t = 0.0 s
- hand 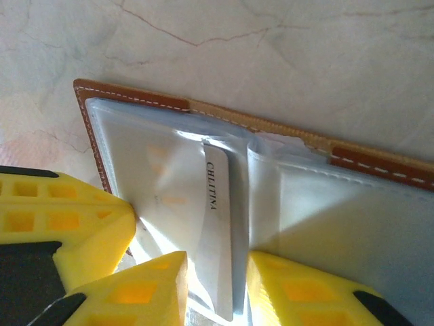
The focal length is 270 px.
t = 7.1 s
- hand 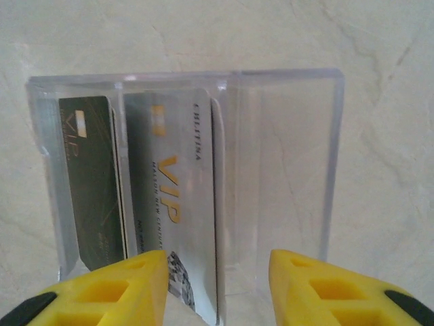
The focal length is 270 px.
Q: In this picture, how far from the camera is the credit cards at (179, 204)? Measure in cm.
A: 9.9
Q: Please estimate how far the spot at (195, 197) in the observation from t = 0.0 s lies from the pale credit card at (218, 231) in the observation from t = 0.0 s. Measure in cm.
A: 1.4
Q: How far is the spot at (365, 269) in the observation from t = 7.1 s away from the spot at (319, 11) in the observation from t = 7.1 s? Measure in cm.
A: 14.7
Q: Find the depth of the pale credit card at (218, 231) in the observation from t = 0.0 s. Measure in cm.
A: 9.0
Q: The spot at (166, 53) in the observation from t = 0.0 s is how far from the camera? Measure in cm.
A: 7.9
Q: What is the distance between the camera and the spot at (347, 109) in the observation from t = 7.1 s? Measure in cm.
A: 13.8
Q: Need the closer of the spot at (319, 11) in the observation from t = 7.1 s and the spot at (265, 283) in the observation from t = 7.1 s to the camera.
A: spot at (319, 11) in the observation from t = 7.1 s
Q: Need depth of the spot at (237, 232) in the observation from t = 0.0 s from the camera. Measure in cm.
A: 8.6
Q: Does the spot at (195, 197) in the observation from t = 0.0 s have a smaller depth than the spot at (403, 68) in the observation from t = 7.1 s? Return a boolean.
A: True
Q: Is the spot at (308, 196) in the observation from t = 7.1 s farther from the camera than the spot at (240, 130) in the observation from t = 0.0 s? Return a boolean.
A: True
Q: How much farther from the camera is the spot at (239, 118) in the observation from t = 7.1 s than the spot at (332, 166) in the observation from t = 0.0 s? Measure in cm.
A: 7.8
